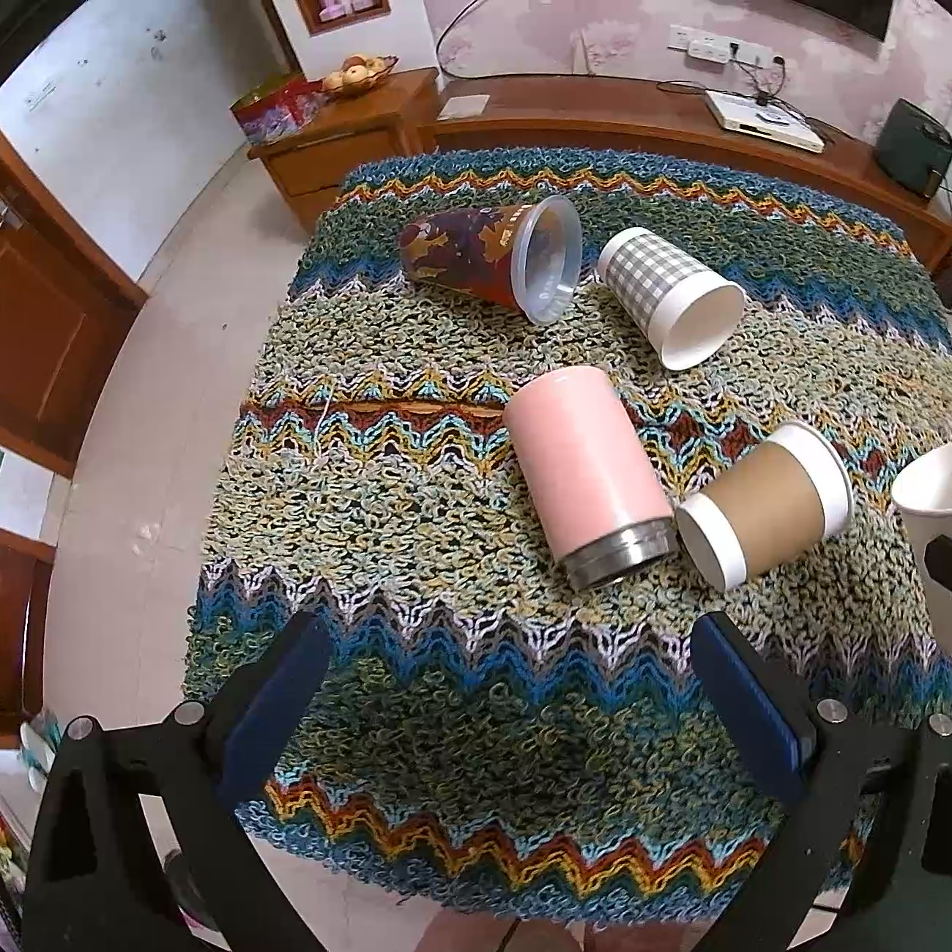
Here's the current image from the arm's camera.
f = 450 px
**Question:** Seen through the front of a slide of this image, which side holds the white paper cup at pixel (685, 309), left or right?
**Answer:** right

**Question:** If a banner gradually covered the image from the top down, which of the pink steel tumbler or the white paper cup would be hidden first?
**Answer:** the white paper cup

